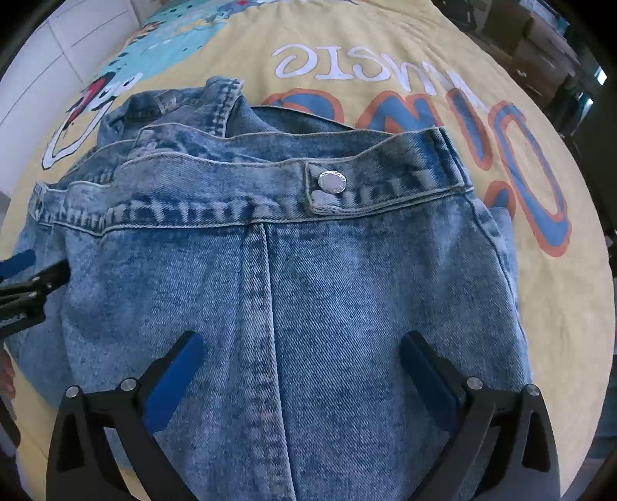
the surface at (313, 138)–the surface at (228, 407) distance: 6.8 in
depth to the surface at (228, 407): 3.9 in
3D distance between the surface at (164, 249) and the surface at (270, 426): 4.3 in
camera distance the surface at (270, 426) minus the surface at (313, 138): -2.1 in
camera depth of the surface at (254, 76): 7.8 in
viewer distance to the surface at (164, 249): 4.7 in
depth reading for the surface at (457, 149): 6.2 in
